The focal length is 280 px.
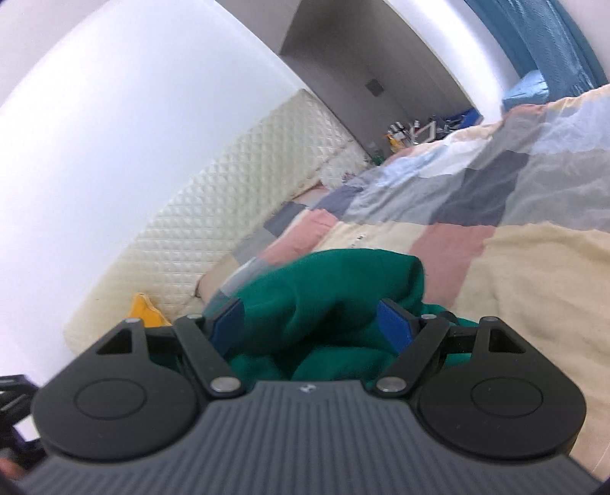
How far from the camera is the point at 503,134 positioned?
415mm

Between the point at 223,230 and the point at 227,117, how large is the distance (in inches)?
21.92

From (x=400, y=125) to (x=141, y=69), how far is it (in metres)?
1.428

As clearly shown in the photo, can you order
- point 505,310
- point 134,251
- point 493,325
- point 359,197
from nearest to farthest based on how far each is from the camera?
point 493,325 → point 505,310 → point 359,197 → point 134,251

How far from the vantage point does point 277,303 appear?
188 millimetres

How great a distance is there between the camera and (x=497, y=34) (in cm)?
111.1

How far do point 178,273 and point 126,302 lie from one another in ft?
0.991

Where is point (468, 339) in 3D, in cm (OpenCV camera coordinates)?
(5.2, 3.3, 7.9)

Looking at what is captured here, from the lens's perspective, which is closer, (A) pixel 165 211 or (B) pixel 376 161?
(A) pixel 165 211

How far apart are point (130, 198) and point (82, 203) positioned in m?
0.303

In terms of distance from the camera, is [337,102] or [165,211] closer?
[165,211]

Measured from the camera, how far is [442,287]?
0.957 ft

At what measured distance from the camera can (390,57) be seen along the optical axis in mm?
1169

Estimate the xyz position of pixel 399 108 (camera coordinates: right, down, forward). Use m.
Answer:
(0.482, -0.705, 1.375)

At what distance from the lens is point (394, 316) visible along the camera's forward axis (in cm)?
10.7

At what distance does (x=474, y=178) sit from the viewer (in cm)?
41.6

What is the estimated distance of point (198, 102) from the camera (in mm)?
1206

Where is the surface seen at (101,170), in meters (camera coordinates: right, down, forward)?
(-1.047, -0.339, 1.097)

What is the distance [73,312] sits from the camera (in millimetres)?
1058

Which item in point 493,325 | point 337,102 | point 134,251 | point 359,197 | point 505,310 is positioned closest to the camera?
point 493,325

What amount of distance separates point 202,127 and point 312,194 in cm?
63.2

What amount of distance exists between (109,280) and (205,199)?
60.1 centimetres
